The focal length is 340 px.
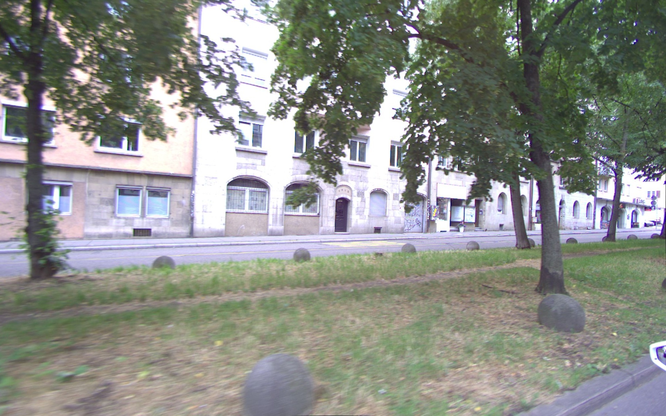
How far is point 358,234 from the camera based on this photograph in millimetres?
19375

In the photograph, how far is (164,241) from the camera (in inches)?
550

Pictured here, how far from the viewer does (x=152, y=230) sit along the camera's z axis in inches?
628

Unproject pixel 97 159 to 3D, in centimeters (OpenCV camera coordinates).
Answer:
(-1031, -214, 1483)

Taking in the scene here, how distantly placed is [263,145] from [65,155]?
857 cm

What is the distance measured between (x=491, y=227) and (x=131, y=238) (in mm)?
26312

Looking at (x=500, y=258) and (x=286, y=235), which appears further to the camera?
(x=286, y=235)

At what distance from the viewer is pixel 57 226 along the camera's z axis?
6237 mm

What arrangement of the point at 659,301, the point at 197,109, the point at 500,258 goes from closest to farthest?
1. the point at 197,109
2. the point at 659,301
3. the point at 500,258

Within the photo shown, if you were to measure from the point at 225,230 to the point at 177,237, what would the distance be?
117 inches

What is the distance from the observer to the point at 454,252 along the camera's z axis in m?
10.6

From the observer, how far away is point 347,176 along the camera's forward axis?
70.1ft

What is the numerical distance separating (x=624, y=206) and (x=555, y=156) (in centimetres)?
5116

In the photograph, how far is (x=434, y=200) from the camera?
83.1 feet

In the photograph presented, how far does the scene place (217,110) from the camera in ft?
14.7

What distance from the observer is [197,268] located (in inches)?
287

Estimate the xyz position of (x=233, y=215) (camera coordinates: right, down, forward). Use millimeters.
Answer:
(-5355, 225, 17991)

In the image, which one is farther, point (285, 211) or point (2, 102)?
point (285, 211)

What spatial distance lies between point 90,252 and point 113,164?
5915mm

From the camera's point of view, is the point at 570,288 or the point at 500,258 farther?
the point at 500,258

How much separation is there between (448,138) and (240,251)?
833 cm

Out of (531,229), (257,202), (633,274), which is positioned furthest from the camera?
(531,229)

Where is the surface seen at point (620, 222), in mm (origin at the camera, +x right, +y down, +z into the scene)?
(37339, 1453, 44824)
